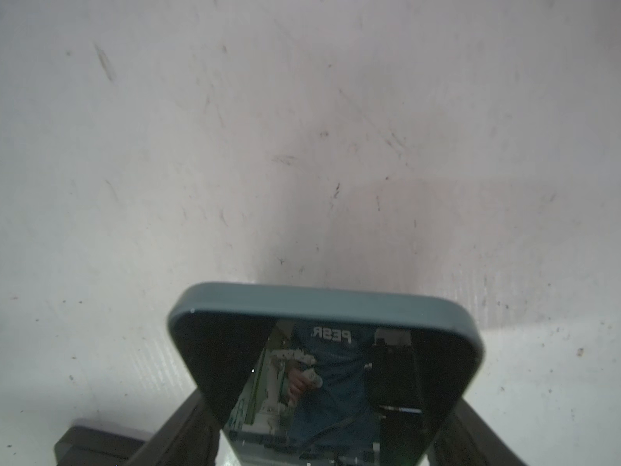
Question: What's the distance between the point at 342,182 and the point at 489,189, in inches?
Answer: 2.0 in

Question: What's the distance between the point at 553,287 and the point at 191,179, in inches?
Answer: 5.5 in

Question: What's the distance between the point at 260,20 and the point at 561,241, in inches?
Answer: 4.8 in

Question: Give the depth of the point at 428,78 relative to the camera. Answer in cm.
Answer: 8.3 cm

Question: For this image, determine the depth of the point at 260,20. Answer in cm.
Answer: 8.2 cm

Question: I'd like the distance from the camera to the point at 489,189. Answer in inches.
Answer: 3.5 in

